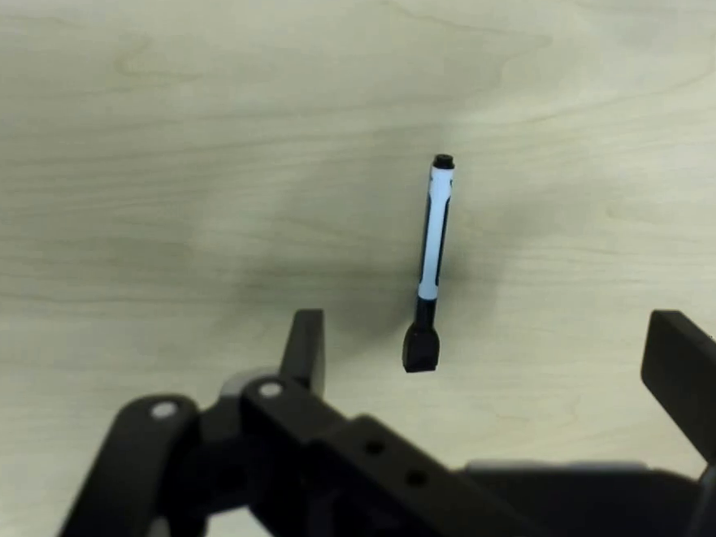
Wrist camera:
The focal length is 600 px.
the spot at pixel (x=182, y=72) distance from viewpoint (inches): 9.6
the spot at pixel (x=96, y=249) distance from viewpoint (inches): 10.6
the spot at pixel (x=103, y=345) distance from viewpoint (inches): 11.4
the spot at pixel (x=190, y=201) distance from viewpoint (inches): 10.6
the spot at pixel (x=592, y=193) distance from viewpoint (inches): 12.9
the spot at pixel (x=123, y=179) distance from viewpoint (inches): 10.1
